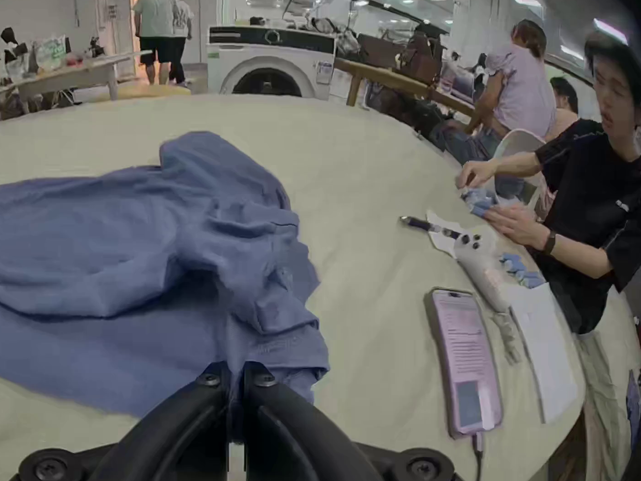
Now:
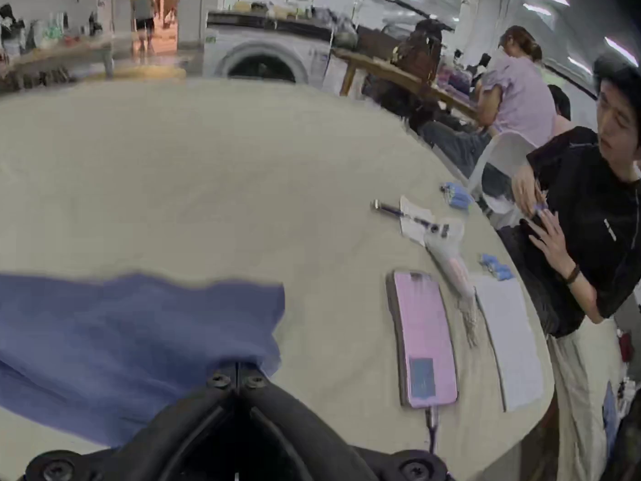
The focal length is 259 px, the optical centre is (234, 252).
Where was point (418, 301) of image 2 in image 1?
[459, 321]
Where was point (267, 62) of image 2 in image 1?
[271, 79]
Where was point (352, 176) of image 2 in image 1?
[376, 189]
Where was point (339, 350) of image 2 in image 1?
[385, 385]
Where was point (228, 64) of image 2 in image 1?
[234, 81]
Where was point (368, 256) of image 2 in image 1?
[404, 276]
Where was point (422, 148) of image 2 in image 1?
[436, 156]
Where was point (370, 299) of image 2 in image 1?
[412, 324]
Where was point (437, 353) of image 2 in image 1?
[480, 375]
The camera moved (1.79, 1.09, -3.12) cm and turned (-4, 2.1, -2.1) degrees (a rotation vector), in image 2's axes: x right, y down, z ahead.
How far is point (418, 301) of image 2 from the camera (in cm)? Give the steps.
In image 1: (459, 321)
Lens distortion: too large to triangulate
Depth: about 25.0 cm
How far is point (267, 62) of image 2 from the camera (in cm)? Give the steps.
In image 1: (271, 79)
Lens distortion: too large to triangulate
Depth: about 101.6 cm
